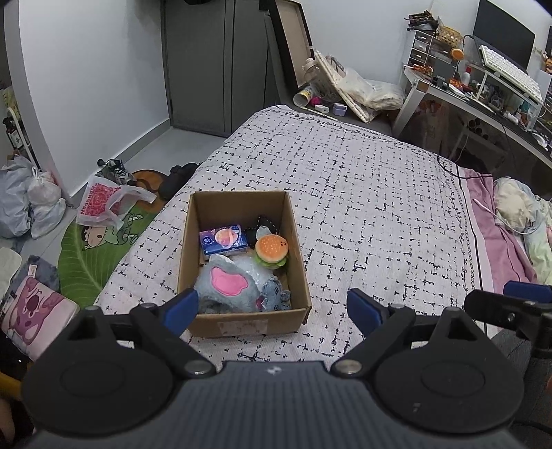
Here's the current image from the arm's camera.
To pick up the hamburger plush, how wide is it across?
Approx. 48 millimetres
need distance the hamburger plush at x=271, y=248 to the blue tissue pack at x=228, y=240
Approx. 78 millimetres
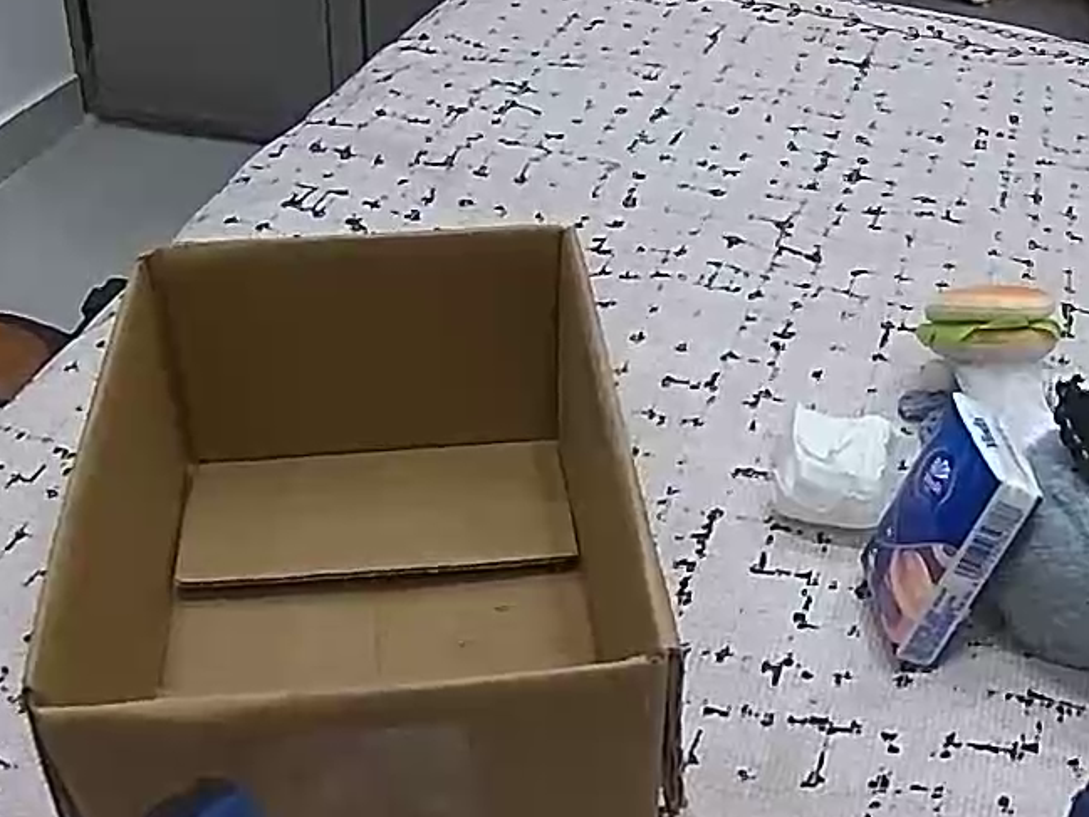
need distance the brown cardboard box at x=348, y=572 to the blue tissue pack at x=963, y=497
Approx. 203 millimetres
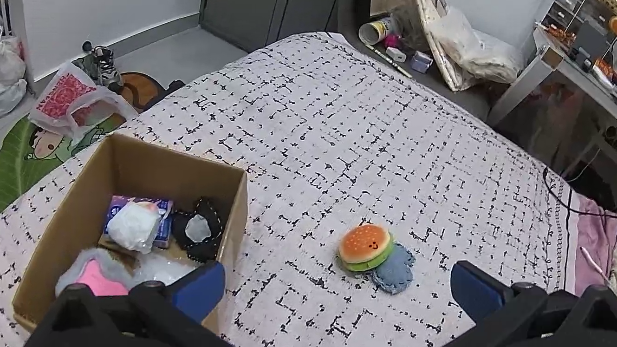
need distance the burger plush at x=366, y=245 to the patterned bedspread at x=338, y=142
Approx. 201 millimetres
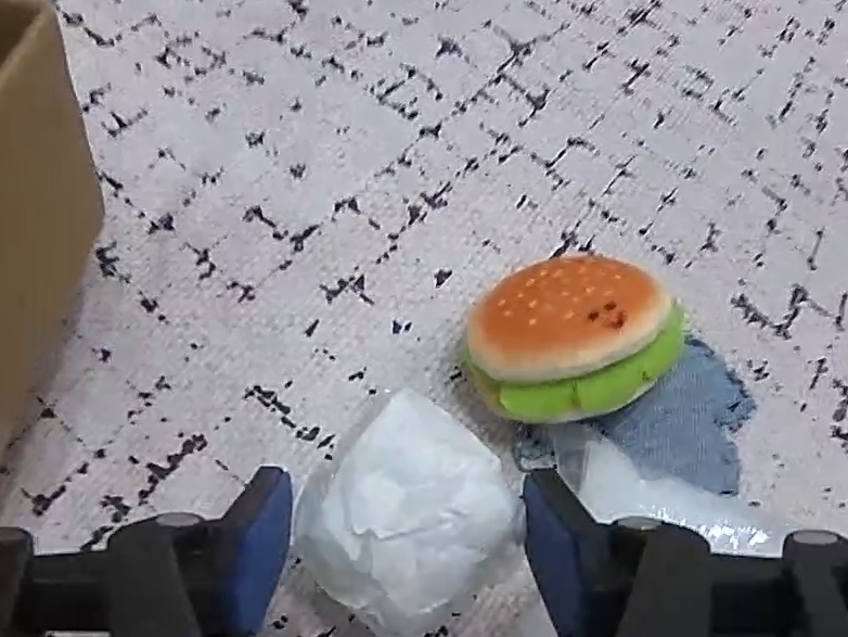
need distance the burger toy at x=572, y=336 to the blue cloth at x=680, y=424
Approx. 45 millimetres
